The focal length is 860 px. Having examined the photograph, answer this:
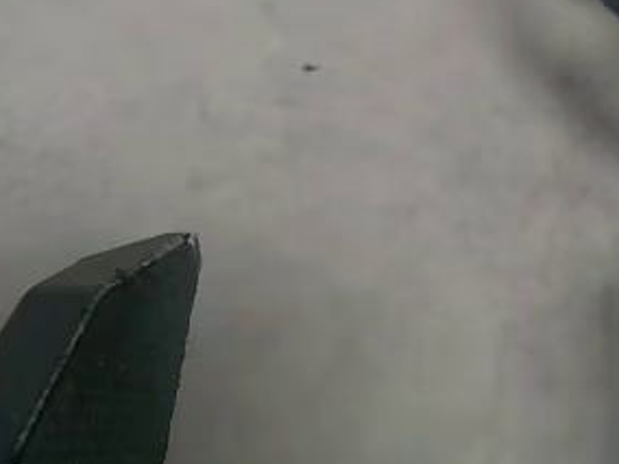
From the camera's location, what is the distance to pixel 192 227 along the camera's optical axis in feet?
0.370

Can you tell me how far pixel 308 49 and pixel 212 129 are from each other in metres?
0.024

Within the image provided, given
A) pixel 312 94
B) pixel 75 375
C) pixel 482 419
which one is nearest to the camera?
pixel 75 375

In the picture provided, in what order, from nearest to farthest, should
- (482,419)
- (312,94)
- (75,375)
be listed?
(75,375) < (482,419) < (312,94)

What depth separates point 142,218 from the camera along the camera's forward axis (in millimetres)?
113

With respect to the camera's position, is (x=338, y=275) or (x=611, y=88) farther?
(x=611, y=88)

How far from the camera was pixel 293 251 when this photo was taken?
0.113 m

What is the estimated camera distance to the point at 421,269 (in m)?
0.115

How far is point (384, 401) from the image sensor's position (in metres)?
0.102

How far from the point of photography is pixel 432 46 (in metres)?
0.144

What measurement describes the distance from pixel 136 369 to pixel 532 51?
0.314 feet

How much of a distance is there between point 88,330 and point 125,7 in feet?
0.251

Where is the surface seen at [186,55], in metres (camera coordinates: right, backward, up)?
(-0.018, -0.132, 0.027)

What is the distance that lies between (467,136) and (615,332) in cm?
3.8

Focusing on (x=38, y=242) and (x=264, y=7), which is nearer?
(x=38, y=242)

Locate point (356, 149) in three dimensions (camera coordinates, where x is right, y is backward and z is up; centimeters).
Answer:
(0.7, -12.6, 1.2)

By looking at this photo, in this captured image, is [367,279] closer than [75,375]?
No

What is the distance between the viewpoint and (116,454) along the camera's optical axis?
0.258ft

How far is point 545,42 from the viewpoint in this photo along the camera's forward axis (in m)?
0.150

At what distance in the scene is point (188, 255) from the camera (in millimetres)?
101

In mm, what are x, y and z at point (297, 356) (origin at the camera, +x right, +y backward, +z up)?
(-1, -104, -15)

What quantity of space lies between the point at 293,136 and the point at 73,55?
34mm

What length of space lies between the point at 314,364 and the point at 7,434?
0.046m
